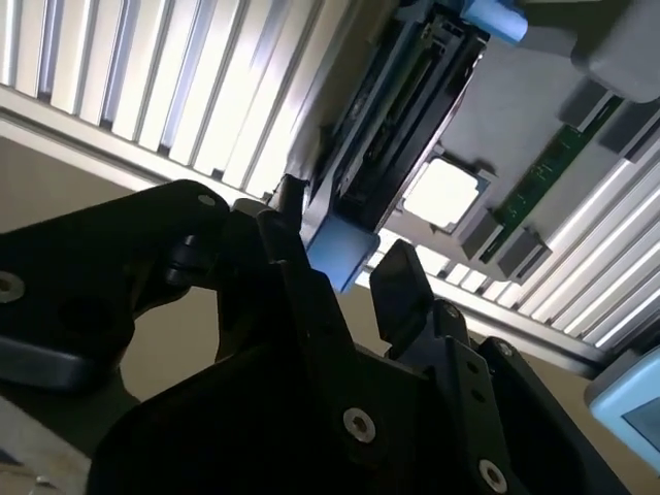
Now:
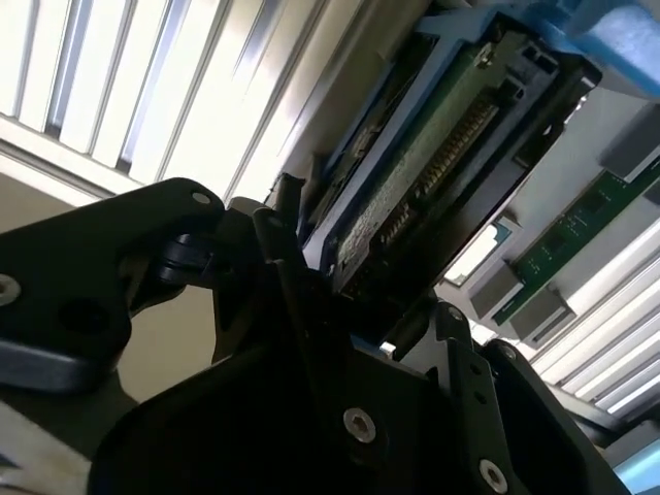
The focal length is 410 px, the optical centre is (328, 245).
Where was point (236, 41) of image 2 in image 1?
[251, 40]
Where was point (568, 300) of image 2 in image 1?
[546, 240]
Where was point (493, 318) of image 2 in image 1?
[480, 258]
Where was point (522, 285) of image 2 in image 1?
[502, 227]
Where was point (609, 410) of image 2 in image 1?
[597, 344]
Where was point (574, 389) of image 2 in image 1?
[563, 326]
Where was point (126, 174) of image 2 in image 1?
[166, 158]
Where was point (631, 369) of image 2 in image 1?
[612, 303]
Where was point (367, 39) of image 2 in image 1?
[356, 30]
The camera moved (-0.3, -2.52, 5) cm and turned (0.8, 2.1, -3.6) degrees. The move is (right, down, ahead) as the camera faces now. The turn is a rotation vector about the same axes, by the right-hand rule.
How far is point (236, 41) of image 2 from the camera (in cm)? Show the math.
In image 1: (251, 40)
Lens distortion: small
With the camera's turn undone = (251, 40) rotated by (-0.8, -2.1, 3.6) degrees = (249, 41)
Disparity in x = 249 - 236 = 13 px
Pixels from centre = 249 - 328 = -79 px
Depth = (focal length * move right - pixels from centre * move ahead) / disparity = (410 * (-0.3) - (-79) * 5) / 13 = (-123 - (-395)) / 13 = 272 / 13 = 20.9 cm
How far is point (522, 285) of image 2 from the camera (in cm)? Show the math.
In image 1: (502, 227)
Lens distortion: small
With the camera's turn undone = (502, 227) rotated by (-0.8, -2.1, 3.6) degrees = (485, 243)
Disparity in y = 243 - 285 = -42 px
Pixels from centre = 243 - 245 = -2 px
Depth = (focal length * move down - pixels from centre * move ahead) / disparity = (410 * (-2.52) - (-2) * 5) / (-42) = (-1033.2 - (-10)) / (-42) = -1023.2 / (-42) = 24.4 cm
